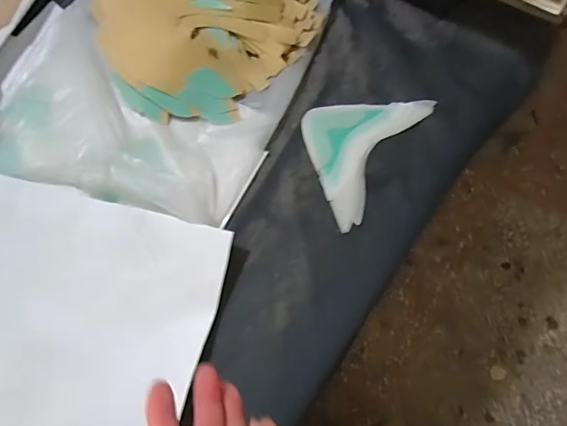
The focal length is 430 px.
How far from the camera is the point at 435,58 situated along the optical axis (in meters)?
0.54

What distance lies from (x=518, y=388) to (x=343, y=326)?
92.6 centimetres

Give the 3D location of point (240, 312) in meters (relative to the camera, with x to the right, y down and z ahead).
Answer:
(-0.047, 0.107, 0.475)

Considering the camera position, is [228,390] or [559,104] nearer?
[228,390]

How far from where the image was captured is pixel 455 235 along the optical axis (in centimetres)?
126.2

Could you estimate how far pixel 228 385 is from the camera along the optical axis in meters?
0.31

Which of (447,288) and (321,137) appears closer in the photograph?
(321,137)

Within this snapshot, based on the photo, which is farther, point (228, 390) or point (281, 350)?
point (281, 350)

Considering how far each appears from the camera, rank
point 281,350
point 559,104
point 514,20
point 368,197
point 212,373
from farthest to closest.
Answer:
point 559,104
point 514,20
point 368,197
point 281,350
point 212,373

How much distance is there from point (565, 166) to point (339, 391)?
0.95 meters

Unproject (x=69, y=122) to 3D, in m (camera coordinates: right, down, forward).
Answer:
(-0.279, -0.118, 0.549)

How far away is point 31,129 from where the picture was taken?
0.55 metres

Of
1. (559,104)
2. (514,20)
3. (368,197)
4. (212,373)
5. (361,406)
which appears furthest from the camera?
(559,104)

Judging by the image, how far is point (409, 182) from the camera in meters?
0.51

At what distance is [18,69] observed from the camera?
1.846 ft

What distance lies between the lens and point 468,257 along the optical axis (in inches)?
49.26

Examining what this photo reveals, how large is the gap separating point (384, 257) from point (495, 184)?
976 mm

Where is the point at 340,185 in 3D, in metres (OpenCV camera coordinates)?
(0.069, -0.034, 0.516)

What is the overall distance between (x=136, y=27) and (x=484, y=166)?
1131 mm

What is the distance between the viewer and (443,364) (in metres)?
1.18

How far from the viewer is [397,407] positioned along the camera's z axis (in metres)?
1.14

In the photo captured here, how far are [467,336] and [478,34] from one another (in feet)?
2.88

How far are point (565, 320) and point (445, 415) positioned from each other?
419mm
